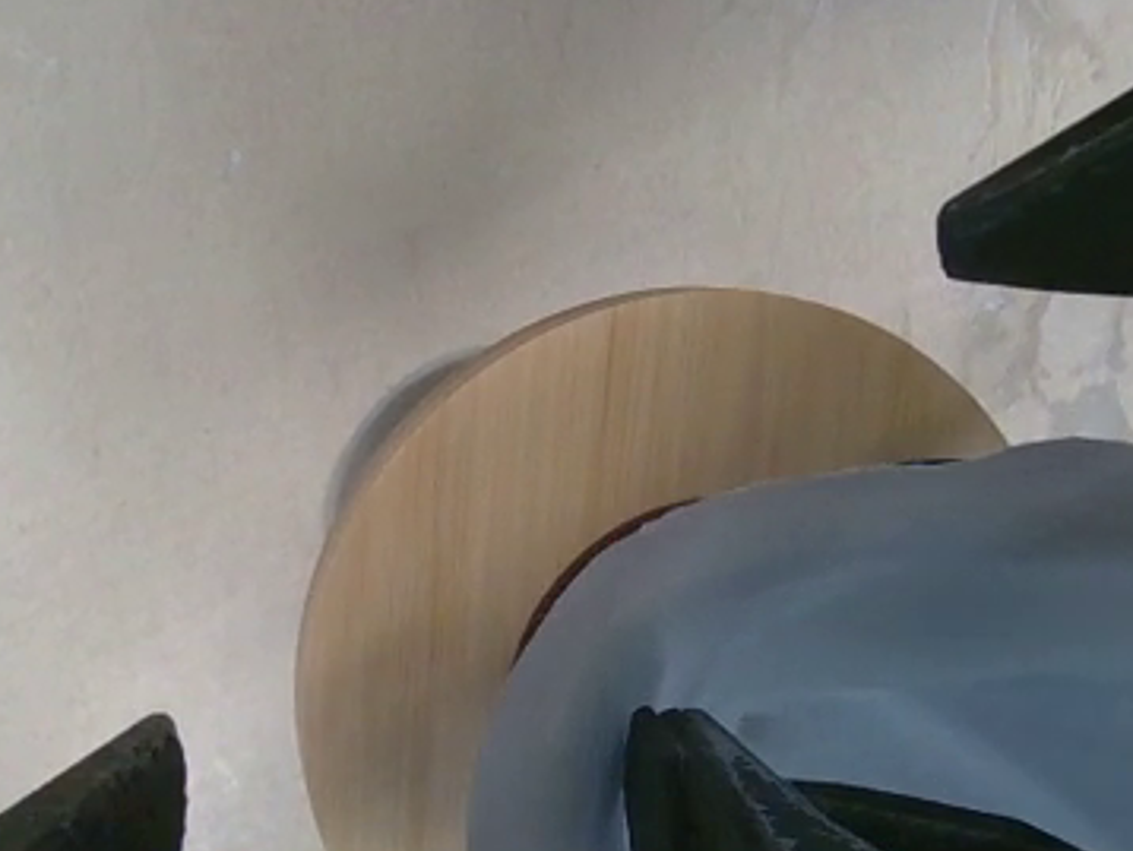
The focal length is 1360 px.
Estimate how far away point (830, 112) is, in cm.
33.6
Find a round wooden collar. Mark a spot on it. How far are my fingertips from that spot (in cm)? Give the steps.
Where the fingertips would meet: pixel (428, 729), depth ≈ 14.8 cm
Round wooden collar: pixel (653, 400), depth ≈ 19.1 cm
Ahead = object depth − fingertip depth = 19.1 − 14.8 = 4.3 cm
Right of the fingertips ≈ 2.9 cm
Down from the fingertips ≈ -3.9 cm
Distance = √(ahead² + right² + down²) = √(4.3² + 2.9² + (-3.9)²) = 6.5 cm
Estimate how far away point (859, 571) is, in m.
0.144
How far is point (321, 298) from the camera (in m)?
0.318
